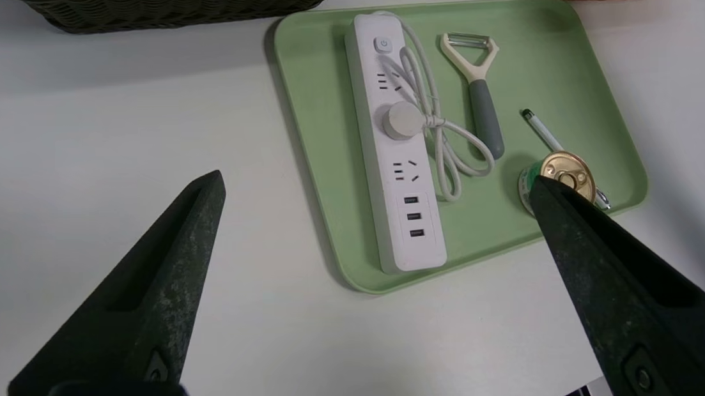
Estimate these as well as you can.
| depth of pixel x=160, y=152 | 32.3 centimeters |
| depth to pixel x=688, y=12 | 60.4 centimeters |
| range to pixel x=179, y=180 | 32.3 centimeters |
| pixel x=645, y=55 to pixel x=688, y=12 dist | 14.1 centimeters |
